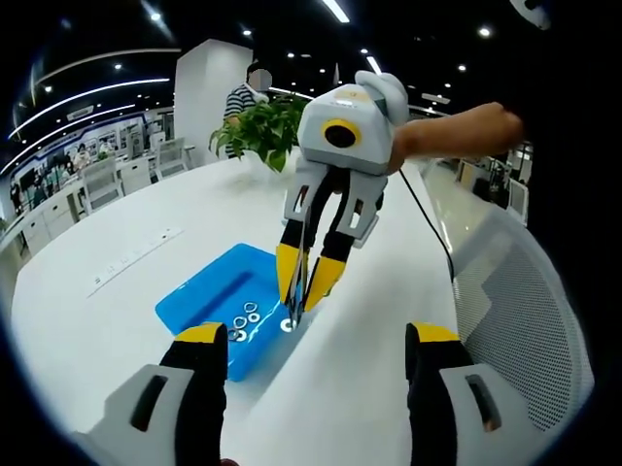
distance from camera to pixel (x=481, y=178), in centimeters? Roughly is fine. The depth is 365cm.
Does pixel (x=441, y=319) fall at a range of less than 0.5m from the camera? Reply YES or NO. YES
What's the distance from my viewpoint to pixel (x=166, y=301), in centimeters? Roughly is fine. Roughly 18cm from the viewpoint.
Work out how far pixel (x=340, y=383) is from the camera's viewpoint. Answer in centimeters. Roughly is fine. Roughly 17cm.
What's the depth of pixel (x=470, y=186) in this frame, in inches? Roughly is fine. Depth: 153in.
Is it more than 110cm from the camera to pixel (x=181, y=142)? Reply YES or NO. YES
